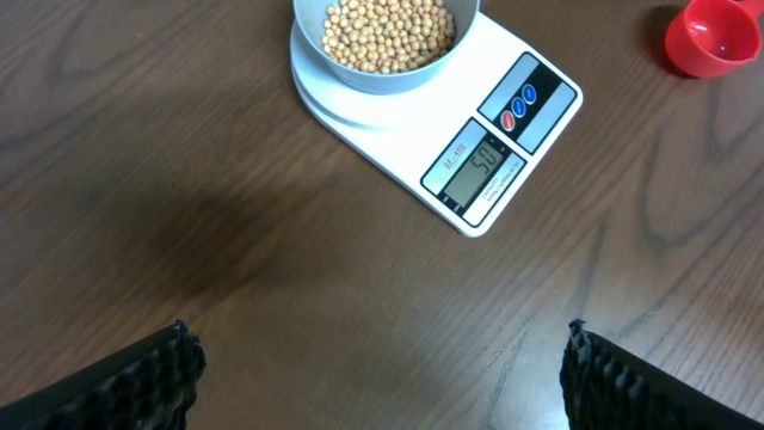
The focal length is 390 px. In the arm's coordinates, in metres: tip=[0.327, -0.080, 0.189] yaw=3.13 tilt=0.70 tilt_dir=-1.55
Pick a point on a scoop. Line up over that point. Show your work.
Scoop: pixel (714, 34)
Where the gripper would land: (388, 324)
Error right in the picture ≈ 0.271 m
Error up in the picture ≈ 0.239 m
Picture right, in the arm's axes = (cos(yaw), sin(yaw)) = (cos(3.13), sin(3.13)) = (-1.000, 0.012)
Picture up, in the arm's axes = (-sin(yaw), cos(yaw)) = (-0.012, -1.000)
Move = error right * picture right + error up * picture up = 0.271 * (-1.000, 0.012) + 0.239 * (-0.012, -1.000) = (-0.274, -0.236) m
Target = tip + move = (0.327, -0.080) + (-0.274, -0.236) = (0.053, -0.316) m
Length of the move = sqrt((-0.274)^2 + (-0.236)^2) = 0.362 m
Lined up to begin with (within 0.02 m)? 0.362 >= 0.02, so no
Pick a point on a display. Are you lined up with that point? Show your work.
Display: pixel (486, 159)
Where the gripper would land: (388, 324)
Error right in the picture ≈ 0.073 m
Error up in the picture ≈ 0.122 m
Picture right, in the arm's axes = (cos(yaw), sin(yaw)) = (cos(3.13), sin(3.13)) = (-1.000, 0.012)
Picture up, in the arm's axes = (-sin(yaw), cos(yaw)) = (-0.012, -1.000)
Move = error right * picture right + error up * picture up = 0.073 * (-1.000, 0.012) + 0.122 * (-0.012, -1.000) = (-0.074, -0.121) m
Target = tip + move = (0.327, -0.080) + (-0.074, -0.121) = (0.253, -0.201) m
Length of the move = sqrt((-0.074)^2 + (-0.121)^2) = 0.142 m
Lined up (within 0.02 m)? 0.142 >= 0.02, so no
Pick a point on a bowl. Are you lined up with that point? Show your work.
Bowl: pixel (370, 83)
Where the gripper would land: (388, 324)
Error right in the picture ≈ -0.013 m
Error up in the picture ≈ 0.154 m
Picture right, in the arm's axes = (cos(yaw), sin(yaw)) = (cos(3.13), sin(3.13)) = (-1.000, 0.012)
Picture up, in the arm's axes = (-sin(yaw), cos(yaw)) = (-0.012, -1.000)
Move = error right * picture right + error up * picture up = -0.013 * (-1.000, 0.012) + 0.154 * (-0.012, -1.000) = (0.011, -0.154) m
Target = tip + move = (0.327, -0.080) + (0.011, -0.154) = (0.338, -0.234) m
Length of the move = sqrt(0.011^2 + (-0.154)^2) = 0.154 m
Lined up (within 0.02 m)? 0.154 >= 0.02, so no
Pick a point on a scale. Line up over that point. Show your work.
Scale: pixel (460, 135)
Where the gripper would land: (388, 324)
Error right in the picture ≈ 0.052 m
Error up in the picture ≈ 0.140 m
Picture right, in the arm's axes = (cos(yaw), sin(yaw)) = (cos(3.13), sin(3.13)) = (-1.000, 0.012)
Picture up, in the arm's axes = (-sin(yaw), cos(yaw)) = (-0.012, -1.000)
Move = error right * picture right + error up * picture up = 0.052 * (-1.000, 0.012) + 0.140 * (-0.012, -1.000) = (-0.054, -0.139) m
Target = tip + move = (0.327, -0.080) + (-0.054, -0.139) = (0.273, -0.219) m
Length of the move = sqrt((-0.054)^2 + (-0.139)^2) = 0.149 m
Lined up to begin with (within 0.02 m)? 0.149 >= 0.02, so no
